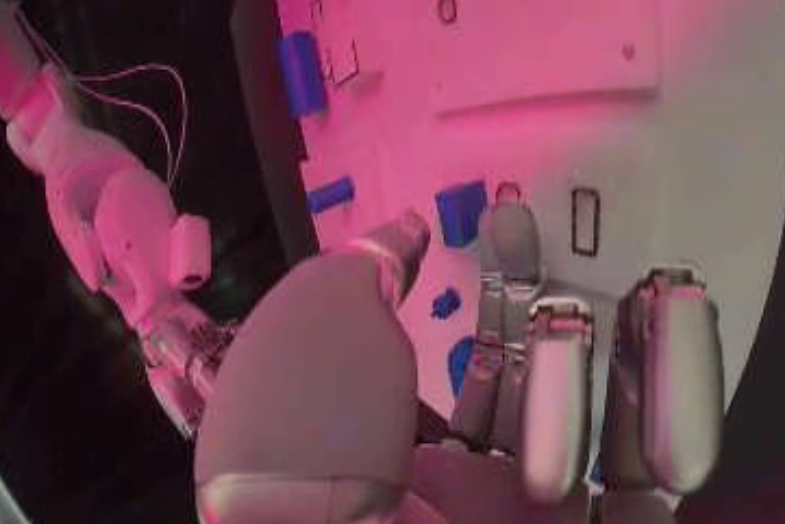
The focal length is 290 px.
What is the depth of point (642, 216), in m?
0.094
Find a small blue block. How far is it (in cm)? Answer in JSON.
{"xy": [298, 55], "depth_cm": 20.6}
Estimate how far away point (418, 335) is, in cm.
26.4
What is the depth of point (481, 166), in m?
0.143
